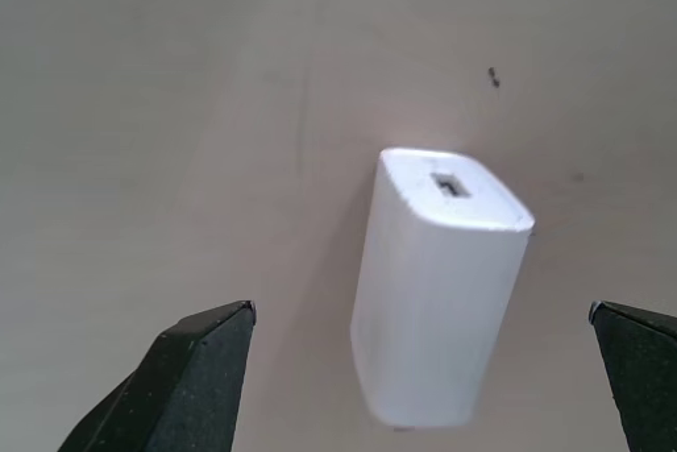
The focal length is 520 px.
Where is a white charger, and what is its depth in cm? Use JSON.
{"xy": [447, 228], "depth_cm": 9.4}
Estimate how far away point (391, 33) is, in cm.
10.7
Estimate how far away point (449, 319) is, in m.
0.103
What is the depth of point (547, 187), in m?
0.131
